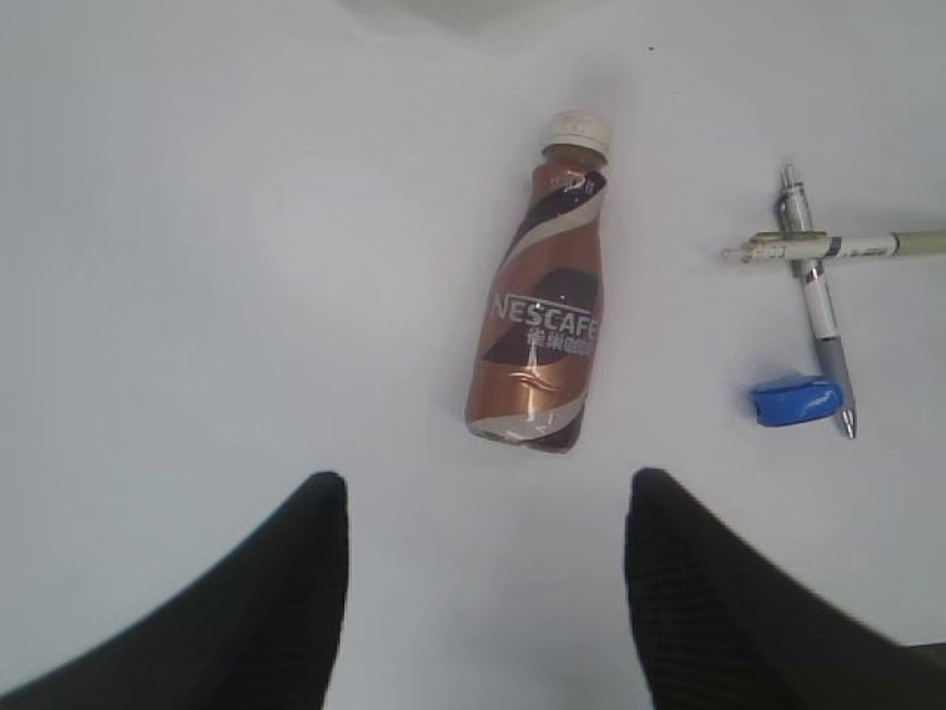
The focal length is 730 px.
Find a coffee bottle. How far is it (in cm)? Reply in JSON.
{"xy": [543, 309], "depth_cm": 33.7}
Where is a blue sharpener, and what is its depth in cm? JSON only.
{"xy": [793, 400], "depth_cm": 36.0}
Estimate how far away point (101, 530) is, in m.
0.39
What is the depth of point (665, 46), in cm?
39.7
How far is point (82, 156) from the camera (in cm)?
38.8
